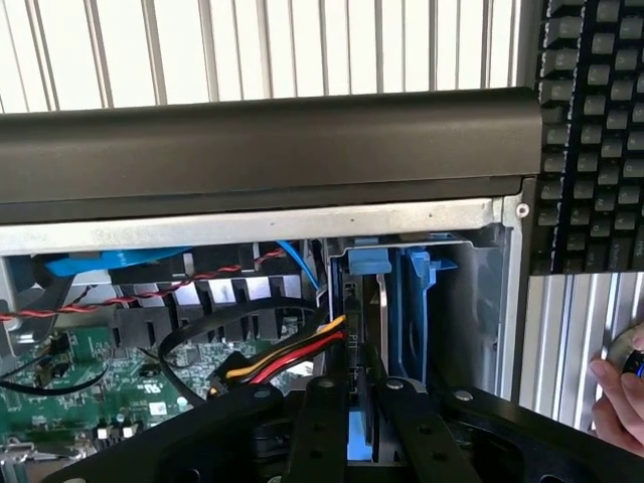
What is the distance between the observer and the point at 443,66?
0.296m

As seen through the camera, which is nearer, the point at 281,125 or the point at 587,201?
the point at 281,125

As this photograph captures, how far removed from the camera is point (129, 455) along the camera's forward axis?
76 mm

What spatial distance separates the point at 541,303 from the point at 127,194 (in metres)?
0.339

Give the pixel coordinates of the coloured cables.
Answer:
(286,356)

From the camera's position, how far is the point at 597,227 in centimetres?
28.9

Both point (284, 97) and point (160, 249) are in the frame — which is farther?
point (284, 97)

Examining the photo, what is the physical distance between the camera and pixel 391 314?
0.689 feet

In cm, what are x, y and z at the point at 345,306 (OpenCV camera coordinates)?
(1.0, 2.5, 16.6)

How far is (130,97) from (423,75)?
221mm

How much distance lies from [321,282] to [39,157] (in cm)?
13.3

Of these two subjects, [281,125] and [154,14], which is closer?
[281,125]

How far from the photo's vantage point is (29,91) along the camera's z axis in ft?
0.949

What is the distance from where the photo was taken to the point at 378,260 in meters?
0.156

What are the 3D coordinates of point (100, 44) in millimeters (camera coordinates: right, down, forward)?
(-161, -146, 285)

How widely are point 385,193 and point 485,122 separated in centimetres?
4.2

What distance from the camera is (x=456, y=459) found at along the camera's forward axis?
0.236 feet

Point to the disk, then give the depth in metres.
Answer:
(364, 302), 0.168 metres

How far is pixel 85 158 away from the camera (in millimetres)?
133
